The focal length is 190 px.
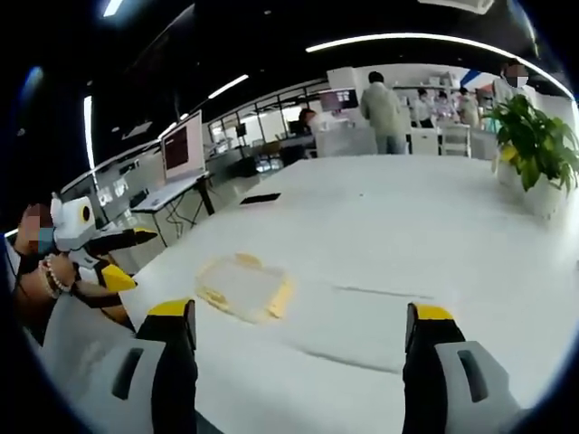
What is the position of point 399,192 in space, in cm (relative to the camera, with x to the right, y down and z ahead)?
(30.2, -8.3, 50.1)

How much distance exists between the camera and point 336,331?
20.2 centimetres

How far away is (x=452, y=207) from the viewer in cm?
36.4

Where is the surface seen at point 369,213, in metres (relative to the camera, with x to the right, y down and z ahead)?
(0.174, -0.016, 0.431)

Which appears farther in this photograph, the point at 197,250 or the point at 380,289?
the point at 197,250

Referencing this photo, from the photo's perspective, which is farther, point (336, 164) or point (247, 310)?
point (336, 164)

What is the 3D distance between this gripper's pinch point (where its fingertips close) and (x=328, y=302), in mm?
135

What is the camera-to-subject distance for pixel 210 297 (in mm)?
272

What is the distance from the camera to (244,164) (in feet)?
16.074

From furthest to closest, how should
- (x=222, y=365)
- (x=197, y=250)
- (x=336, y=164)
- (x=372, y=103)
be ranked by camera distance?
(x=372, y=103)
(x=336, y=164)
(x=197, y=250)
(x=222, y=365)

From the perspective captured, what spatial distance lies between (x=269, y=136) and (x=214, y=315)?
559.2 cm

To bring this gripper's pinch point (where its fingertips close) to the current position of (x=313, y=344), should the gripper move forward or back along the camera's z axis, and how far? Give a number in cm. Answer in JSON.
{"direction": "forward", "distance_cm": 6.6}

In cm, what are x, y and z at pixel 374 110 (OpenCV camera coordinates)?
(99.2, -138.4, 198.3)

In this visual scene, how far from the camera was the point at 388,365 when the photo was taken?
0.142 meters

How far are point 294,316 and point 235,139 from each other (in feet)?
19.493

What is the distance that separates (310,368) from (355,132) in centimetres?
156.4

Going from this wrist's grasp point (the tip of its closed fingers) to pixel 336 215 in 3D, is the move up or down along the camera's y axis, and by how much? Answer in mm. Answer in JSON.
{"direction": "up", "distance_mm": 67}

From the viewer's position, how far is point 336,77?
3.846 metres

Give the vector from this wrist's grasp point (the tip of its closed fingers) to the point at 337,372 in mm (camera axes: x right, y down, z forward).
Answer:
(33, 107, 25)

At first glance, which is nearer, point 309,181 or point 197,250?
point 197,250

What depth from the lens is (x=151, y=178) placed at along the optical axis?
3707 millimetres

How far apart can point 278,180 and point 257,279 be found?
0.638 m

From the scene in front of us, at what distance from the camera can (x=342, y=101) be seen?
2.821m

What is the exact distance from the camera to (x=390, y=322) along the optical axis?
19.0cm

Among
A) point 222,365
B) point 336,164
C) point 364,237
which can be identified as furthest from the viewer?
point 336,164

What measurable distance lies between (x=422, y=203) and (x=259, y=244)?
1.374 ft

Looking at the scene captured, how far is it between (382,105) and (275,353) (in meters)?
2.580
